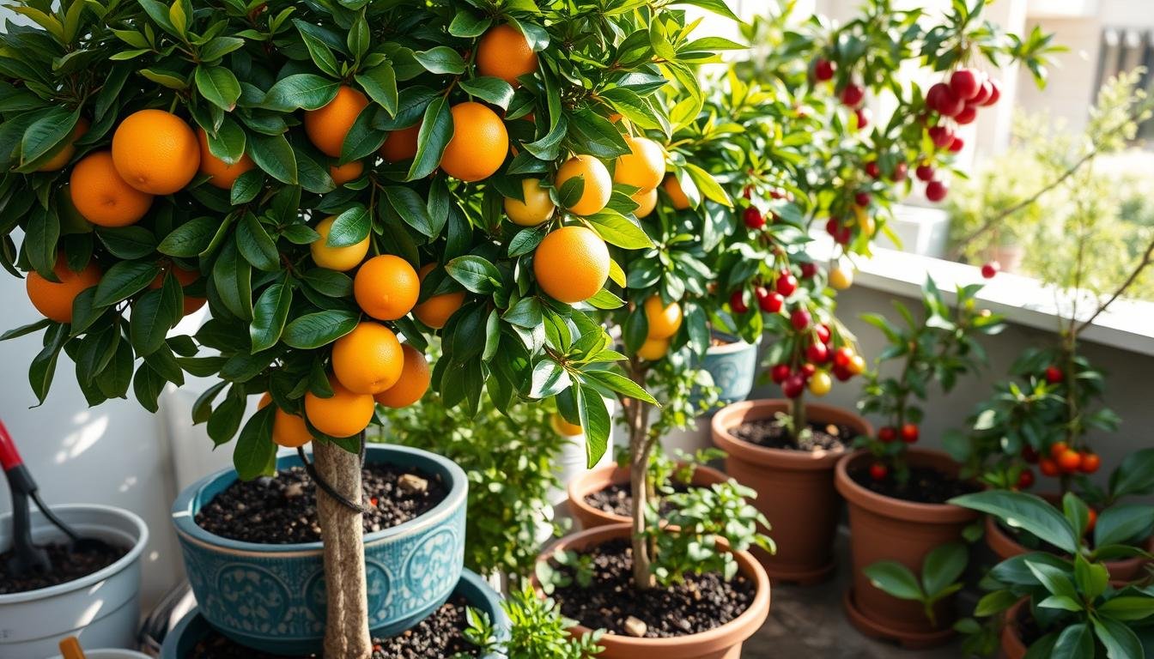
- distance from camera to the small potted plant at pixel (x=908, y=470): 2.07 m
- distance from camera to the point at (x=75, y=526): 1.68 m
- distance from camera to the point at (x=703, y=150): 1.46 m
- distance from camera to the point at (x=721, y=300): 1.54 m
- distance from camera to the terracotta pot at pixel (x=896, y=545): 1.96 m
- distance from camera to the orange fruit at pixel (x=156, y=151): 1.05 m
